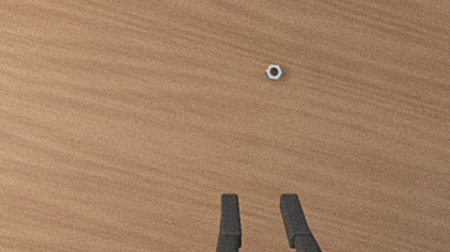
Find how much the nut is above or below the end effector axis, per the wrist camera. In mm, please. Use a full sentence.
Seen from the wrist camera, the nut sits off the gripper axis vertically, at 23 millimeters up.
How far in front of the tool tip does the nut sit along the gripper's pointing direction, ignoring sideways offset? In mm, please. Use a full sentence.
The gripper's remaining advance to be level with the nut is 110 millimeters.
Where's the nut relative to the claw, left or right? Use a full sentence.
Relative to the end effector, the nut falls on the right.
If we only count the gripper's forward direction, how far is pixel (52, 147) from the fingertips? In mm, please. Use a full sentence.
The forward distance from the fingertips along the approach axis to pixel (52, 147) is 69 millimeters.
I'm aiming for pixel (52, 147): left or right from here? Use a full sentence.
Aligning the TCP with pixel (52, 147) requires a shift to the left.
